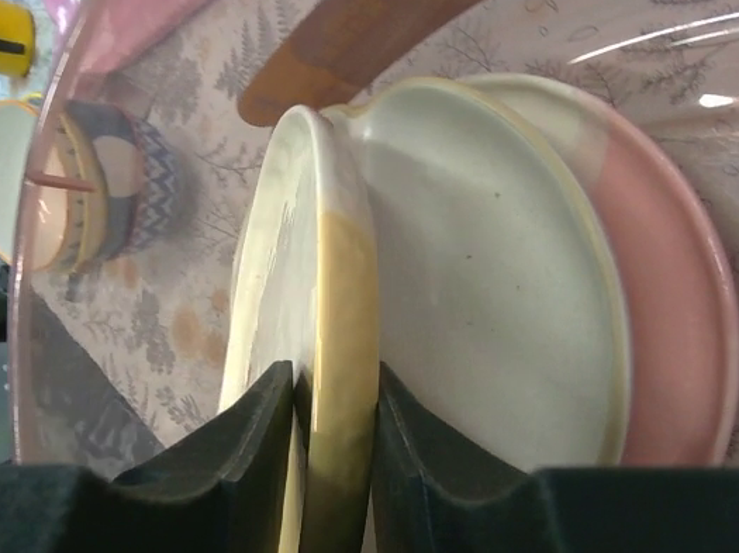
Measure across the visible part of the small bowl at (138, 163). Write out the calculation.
Real size: about 9.9 cm
Edges: (117, 107), (146, 247)
Apparent size = sqrt((146 - 117)^2 + (247 - 107)^2) = 143 px
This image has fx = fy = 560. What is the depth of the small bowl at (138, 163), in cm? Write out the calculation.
Depth = focal length * real size / apparent size = 560 * 9.9 / 143 = 38.8 cm
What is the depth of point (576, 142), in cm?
18.5
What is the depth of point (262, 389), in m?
0.119
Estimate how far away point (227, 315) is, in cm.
40.5
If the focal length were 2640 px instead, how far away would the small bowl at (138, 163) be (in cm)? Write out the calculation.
Depth = focal length * real size / apparent size = 2640 * 9.9 / 143 = 182.8 cm
